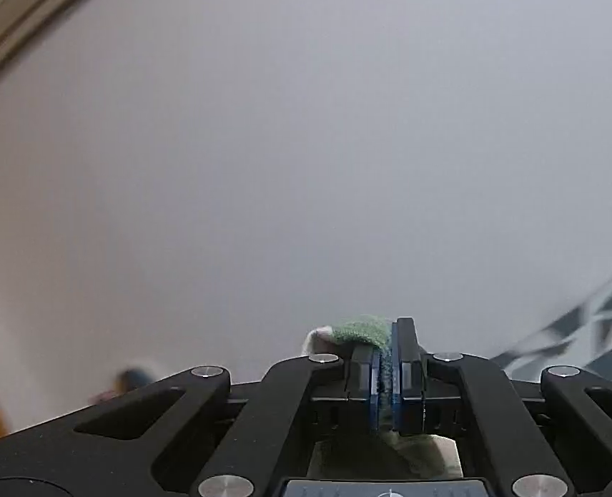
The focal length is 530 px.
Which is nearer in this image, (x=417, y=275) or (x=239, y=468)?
(x=239, y=468)

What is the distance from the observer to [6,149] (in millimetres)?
1348

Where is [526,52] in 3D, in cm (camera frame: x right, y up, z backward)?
(49.5, 44.5, -108.9)

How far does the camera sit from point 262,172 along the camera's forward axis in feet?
4.043

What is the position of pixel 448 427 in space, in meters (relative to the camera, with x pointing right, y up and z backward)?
(0.023, -0.030, -0.083)

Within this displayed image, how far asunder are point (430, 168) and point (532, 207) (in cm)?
25.2

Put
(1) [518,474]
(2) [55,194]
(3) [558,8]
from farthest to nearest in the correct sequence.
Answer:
(2) [55,194] → (3) [558,8] → (1) [518,474]

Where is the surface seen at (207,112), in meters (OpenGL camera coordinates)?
(-0.239, 0.317, -1.238)

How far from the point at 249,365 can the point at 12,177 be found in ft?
2.759

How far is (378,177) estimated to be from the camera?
1189 millimetres

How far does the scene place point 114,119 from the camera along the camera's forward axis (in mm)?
1281

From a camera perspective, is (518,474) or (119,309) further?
(119,309)

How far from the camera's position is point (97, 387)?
4.536 feet

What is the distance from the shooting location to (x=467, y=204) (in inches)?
45.83

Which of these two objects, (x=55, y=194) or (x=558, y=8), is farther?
(x=55, y=194)

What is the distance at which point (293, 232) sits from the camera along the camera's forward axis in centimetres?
123.8

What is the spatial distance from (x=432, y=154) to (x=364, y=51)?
28.3 cm

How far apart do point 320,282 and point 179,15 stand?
74.0 cm

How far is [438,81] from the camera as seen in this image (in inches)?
44.76

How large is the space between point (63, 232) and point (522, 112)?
1.193m

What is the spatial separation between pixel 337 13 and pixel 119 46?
0.566 meters

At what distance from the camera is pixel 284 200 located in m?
1.232

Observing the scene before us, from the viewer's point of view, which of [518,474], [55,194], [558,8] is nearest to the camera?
[518,474]
